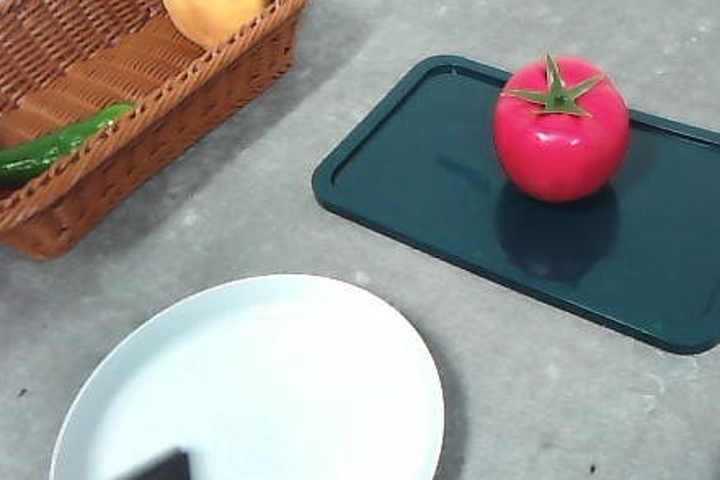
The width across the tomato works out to 0.07 meters.
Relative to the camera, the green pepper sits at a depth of 0.45 meters.
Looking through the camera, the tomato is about 0.40 meters away.
